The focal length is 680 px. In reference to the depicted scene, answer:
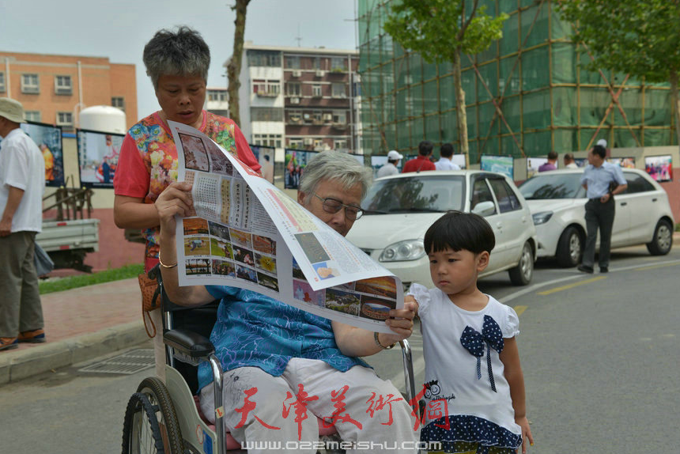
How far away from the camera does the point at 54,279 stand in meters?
11.6

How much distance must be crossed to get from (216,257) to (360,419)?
65 cm

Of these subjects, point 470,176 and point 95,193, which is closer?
point 470,176

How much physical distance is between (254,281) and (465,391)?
778 mm

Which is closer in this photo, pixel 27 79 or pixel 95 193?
pixel 95 193

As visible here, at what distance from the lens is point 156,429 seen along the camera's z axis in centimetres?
220

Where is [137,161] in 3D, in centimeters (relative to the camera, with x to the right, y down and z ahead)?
(-78, -25, 263)

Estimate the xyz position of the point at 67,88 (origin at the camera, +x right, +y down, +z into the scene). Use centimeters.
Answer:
(-2348, -1196, 5850)

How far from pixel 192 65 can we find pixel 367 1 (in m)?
37.5

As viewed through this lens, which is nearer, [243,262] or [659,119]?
[243,262]

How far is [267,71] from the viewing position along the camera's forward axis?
259 ft

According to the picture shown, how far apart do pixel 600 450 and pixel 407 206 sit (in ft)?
15.1

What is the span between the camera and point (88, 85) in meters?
58.5

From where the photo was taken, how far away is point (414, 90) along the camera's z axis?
3463 centimetres

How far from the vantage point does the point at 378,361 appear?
5.30m

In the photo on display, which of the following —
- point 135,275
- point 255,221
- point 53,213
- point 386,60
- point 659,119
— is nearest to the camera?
point 255,221

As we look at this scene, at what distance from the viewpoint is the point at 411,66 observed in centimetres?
3482

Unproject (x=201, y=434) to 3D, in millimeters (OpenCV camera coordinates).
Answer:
(-428, 641, 2094)

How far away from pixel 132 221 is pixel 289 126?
256ft

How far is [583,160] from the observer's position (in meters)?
21.1

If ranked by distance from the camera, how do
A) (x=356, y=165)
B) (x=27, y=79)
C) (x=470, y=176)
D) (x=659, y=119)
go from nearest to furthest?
(x=356, y=165) → (x=470, y=176) → (x=659, y=119) → (x=27, y=79)

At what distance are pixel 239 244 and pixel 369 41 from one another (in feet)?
125

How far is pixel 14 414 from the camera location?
4408mm
